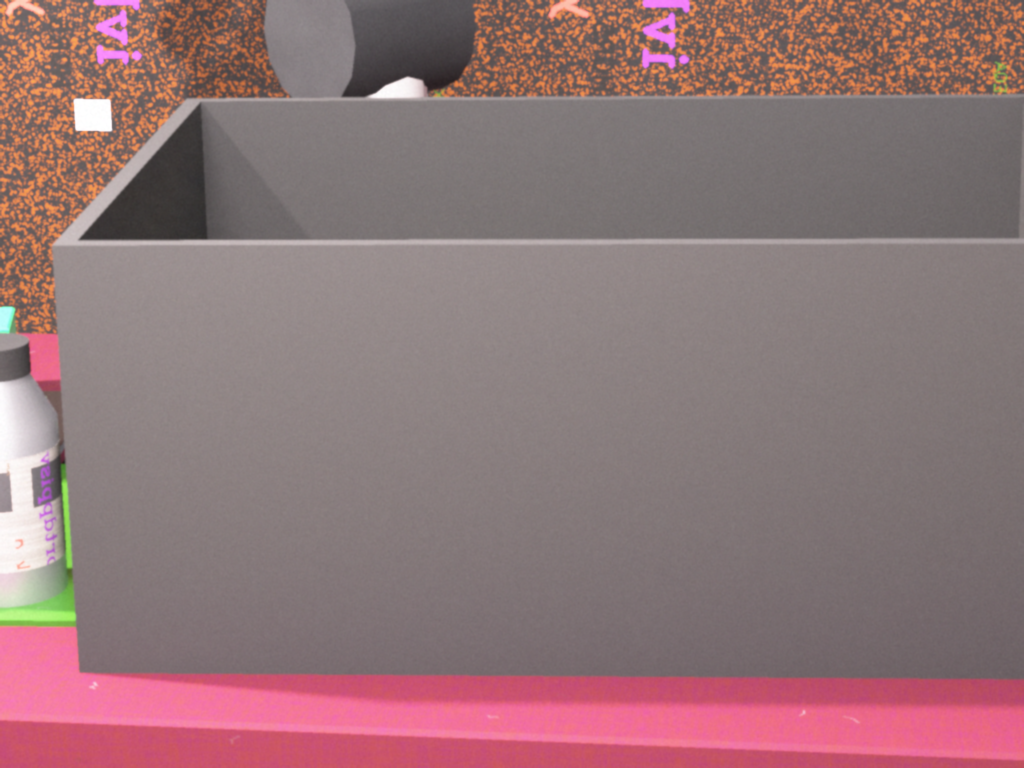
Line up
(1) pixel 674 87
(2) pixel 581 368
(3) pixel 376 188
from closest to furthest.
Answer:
1. (2) pixel 581 368
2. (3) pixel 376 188
3. (1) pixel 674 87

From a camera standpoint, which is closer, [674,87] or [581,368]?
[581,368]

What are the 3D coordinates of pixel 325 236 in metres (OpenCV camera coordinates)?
(-0.089, -0.070, 1.318)

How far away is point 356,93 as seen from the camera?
137.7cm

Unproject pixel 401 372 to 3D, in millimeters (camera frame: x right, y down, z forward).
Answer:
(-41, -4, 1030)

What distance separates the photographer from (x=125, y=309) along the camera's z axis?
3.377ft

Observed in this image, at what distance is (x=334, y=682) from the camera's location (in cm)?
105.8

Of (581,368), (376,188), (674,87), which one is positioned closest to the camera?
(581,368)

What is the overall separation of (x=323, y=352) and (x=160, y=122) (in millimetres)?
775

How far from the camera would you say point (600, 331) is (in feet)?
3.352

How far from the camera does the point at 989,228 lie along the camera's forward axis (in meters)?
1.300

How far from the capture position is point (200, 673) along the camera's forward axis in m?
1.069

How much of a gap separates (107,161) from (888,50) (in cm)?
50.3

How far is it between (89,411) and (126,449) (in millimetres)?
20

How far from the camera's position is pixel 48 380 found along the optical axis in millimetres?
1466

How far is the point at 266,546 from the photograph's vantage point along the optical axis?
1.053 meters

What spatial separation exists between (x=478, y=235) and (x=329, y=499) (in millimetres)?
296

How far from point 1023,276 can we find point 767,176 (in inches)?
11.99

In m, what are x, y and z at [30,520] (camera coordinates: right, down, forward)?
(-0.196, 0.056, 1.128)

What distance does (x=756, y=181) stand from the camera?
130.0cm

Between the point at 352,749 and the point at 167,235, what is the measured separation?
29.7 cm

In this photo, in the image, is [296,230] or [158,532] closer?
[158,532]
